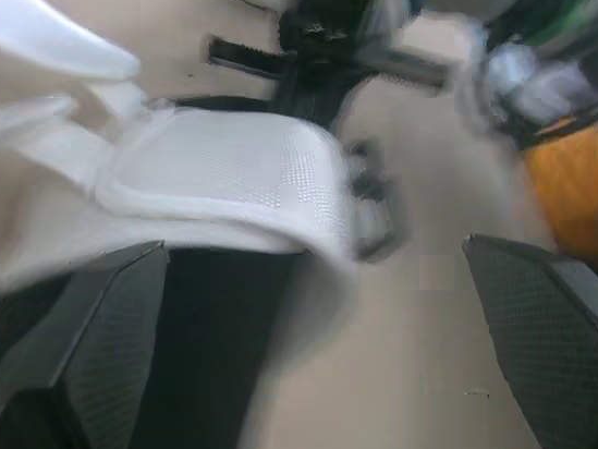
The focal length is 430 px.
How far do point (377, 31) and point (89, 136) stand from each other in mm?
134

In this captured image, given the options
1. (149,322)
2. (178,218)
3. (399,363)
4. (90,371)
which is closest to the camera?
(90,371)

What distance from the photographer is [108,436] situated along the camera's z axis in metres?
0.063

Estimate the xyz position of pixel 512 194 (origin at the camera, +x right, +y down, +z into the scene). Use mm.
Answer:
(168, -23, 343)

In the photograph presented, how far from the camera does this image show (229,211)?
116 mm

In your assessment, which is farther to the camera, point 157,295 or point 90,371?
point 157,295

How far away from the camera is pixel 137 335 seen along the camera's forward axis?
0.077 m

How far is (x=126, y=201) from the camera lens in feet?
0.396

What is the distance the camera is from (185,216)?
4.56 inches

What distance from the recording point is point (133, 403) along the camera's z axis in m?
0.072

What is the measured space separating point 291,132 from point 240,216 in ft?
0.162

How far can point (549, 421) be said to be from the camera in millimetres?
71

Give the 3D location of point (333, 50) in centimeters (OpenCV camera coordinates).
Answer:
(1.6, -7.9, 19.7)

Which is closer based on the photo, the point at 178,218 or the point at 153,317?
the point at 153,317

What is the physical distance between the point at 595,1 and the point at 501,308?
288 mm

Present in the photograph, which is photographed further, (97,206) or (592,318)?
(97,206)

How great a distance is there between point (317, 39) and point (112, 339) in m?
0.170

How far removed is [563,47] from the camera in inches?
11.80

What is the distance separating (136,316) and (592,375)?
0.243 feet

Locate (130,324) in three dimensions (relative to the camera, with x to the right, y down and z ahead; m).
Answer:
(-0.030, 0.018, 0.074)

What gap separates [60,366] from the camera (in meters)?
0.055

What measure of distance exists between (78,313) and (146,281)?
0.022 metres

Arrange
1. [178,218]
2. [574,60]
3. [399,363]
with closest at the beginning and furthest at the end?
[178,218] < [399,363] < [574,60]
